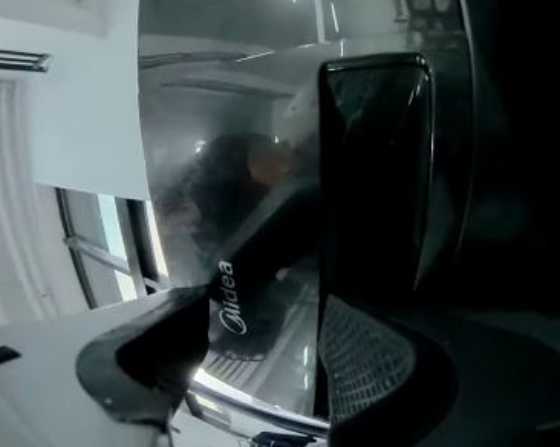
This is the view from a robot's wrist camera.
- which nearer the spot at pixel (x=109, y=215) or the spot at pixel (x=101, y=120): spot at pixel (x=101, y=120)
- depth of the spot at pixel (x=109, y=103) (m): 1.21
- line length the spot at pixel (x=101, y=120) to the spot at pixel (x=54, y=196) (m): 2.24
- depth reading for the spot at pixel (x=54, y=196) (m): 2.42
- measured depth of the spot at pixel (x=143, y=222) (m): 1.91
